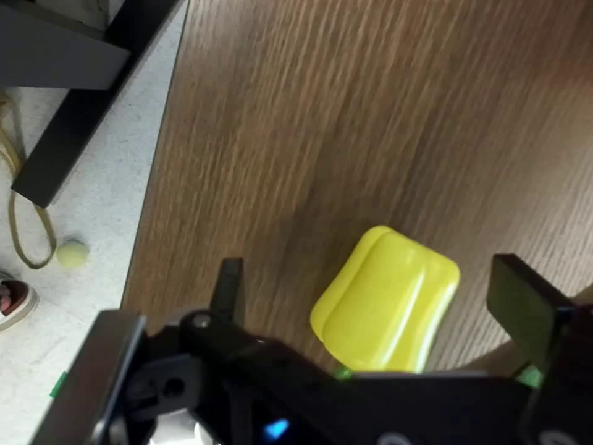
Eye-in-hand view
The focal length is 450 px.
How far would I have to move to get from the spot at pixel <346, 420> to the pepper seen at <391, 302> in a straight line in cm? approximately 12.1 centimeters
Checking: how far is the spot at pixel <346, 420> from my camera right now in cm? approximately 7.2 centimeters
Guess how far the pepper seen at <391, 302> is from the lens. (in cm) approximately 19.0 centimeters
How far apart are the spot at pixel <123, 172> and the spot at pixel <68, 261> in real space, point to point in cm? approximately 20.2 centimeters
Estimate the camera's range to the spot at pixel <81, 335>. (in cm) approximately 98.3 centimeters
